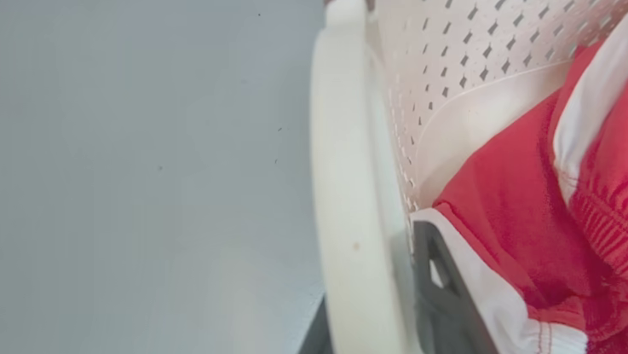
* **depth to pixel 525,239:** 16.9 centimeters
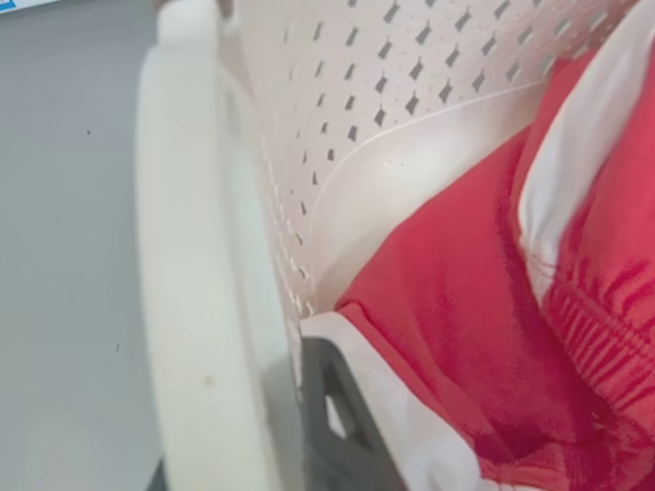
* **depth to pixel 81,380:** 20.6 centimeters
